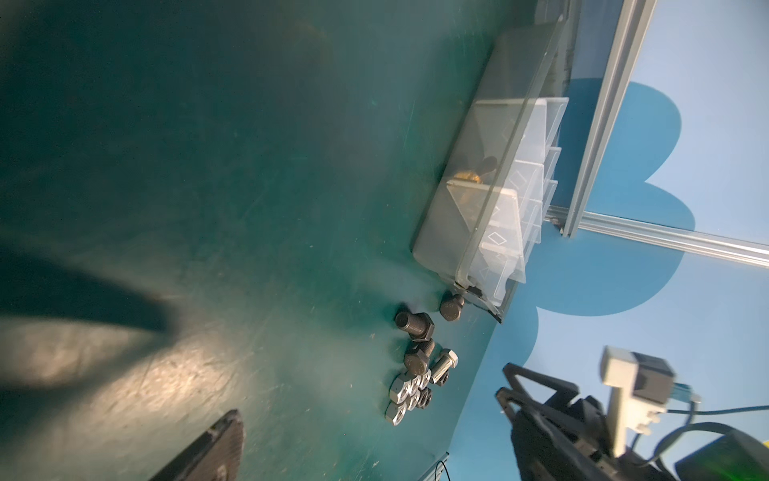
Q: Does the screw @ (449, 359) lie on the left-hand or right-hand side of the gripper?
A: right
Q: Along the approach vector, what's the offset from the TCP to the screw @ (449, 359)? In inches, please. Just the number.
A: 8.0
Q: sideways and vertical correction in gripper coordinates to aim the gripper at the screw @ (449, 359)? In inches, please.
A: right 3.7; down 7.9
